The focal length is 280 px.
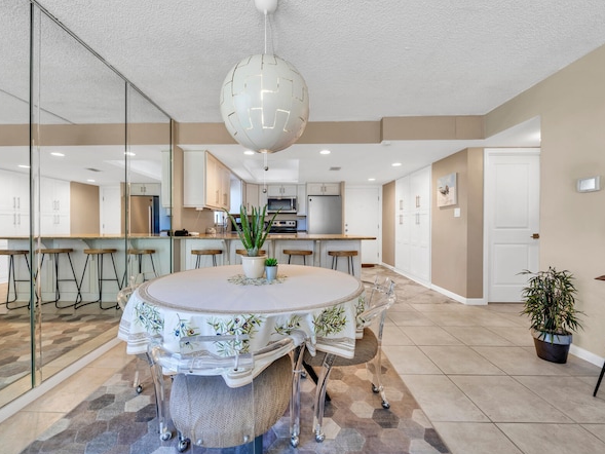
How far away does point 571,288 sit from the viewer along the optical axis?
7.52ft

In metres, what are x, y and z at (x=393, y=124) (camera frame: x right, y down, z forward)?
(1.13, -1.27, 3.40)

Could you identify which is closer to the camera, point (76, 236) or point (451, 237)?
point (76, 236)

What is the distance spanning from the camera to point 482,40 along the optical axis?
6.39 feet

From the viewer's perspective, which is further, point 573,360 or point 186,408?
point 573,360

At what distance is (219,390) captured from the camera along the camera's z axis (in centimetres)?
104

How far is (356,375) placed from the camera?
81.8 inches

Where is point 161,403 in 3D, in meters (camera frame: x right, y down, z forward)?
(-0.66, 0.82, 1.31)

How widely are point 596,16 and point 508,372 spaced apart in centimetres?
246

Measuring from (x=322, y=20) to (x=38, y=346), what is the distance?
114 inches

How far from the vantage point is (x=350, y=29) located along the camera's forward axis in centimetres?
183

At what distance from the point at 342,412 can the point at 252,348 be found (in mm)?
911

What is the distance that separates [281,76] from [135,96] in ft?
7.65

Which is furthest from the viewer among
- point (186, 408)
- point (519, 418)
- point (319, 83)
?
point (319, 83)

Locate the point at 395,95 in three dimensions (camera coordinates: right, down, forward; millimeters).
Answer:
(963, -1366, 2820)

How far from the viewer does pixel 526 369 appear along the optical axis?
7.08 feet

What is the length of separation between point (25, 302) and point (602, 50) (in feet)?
14.6

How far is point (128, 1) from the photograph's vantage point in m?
1.59

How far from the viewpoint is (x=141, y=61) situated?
2.21 metres

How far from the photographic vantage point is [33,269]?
184 centimetres

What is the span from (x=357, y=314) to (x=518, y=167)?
12.0 ft

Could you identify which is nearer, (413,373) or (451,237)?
(413,373)

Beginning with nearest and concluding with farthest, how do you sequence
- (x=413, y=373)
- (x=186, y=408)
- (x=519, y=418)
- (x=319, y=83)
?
(x=186, y=408), (x=519, y=418), (x=413, y=373), (x=319, y=83)
